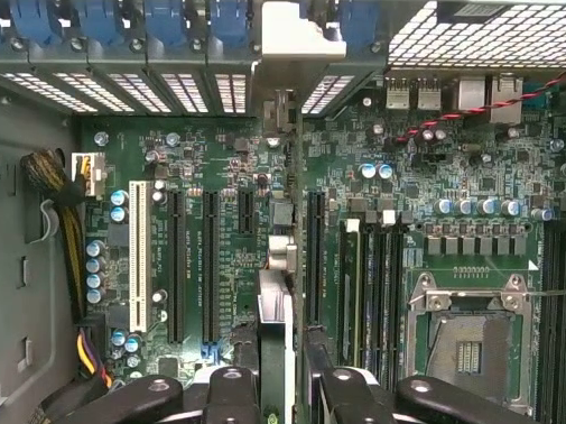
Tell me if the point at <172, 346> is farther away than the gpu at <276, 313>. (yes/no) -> yes
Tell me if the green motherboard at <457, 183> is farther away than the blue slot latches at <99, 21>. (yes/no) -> yes
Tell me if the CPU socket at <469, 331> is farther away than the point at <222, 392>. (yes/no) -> yes
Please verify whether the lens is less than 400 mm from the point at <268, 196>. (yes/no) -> yes
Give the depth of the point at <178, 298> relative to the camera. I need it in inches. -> 10.1 in
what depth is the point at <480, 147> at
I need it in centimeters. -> 26.9 cm
